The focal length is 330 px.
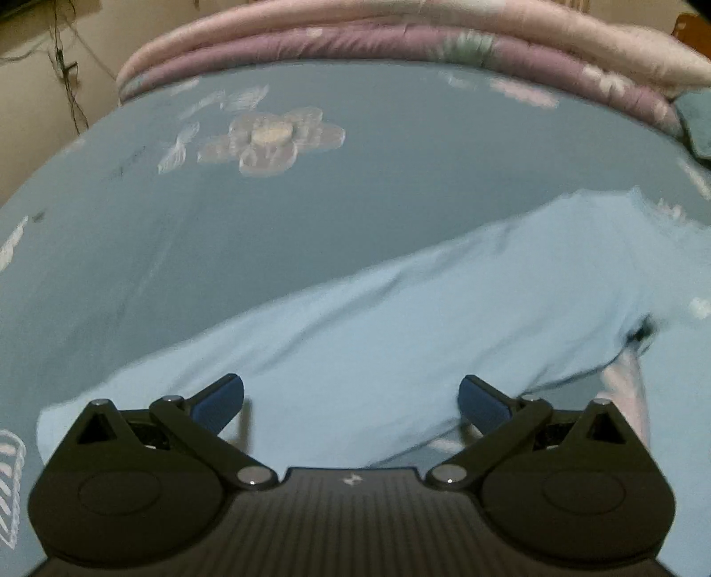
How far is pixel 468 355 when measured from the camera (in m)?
0.167

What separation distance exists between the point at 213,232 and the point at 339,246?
0.350 ft

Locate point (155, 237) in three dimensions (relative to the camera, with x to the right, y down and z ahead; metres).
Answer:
(-0.174, -0.056, 0.252)

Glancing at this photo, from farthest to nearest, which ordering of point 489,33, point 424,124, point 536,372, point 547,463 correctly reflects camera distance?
point 489,33 → point 424,124 → point 536,372 → point 547,463

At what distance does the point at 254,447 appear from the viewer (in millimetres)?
146

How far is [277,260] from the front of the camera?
0.734 feet

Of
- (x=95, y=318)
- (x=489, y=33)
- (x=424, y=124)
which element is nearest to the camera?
(x=95, y=318)

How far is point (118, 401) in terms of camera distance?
160 mm

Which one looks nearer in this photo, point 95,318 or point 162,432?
point 162,432

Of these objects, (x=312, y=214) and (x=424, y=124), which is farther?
(x=424, y=124)

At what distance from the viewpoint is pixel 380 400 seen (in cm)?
15.7

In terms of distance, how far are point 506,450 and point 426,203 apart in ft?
0.730

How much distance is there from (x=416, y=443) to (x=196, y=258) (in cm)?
19.9

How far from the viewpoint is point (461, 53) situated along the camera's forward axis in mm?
552

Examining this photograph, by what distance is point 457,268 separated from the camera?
0.203 m

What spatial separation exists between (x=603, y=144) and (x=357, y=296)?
18.73 inches

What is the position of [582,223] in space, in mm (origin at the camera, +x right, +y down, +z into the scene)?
(204, -68, 238)

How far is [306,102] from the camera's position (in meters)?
0.419

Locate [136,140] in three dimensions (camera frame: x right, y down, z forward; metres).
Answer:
(-0.366, -0.271, 0.424)

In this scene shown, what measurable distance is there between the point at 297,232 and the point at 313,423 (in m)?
0.142

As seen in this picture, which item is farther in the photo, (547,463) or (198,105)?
(198,105)

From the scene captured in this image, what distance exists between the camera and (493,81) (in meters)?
0.505

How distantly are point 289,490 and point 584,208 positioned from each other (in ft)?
1.081
